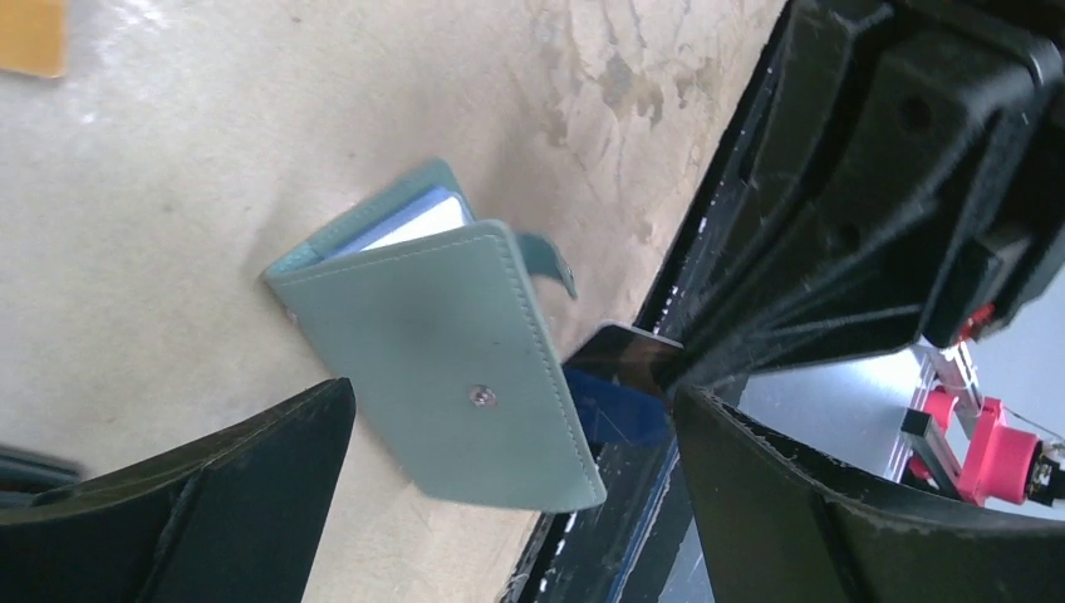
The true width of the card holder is 0.128 meters.
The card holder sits 0.154 meters from the camera.
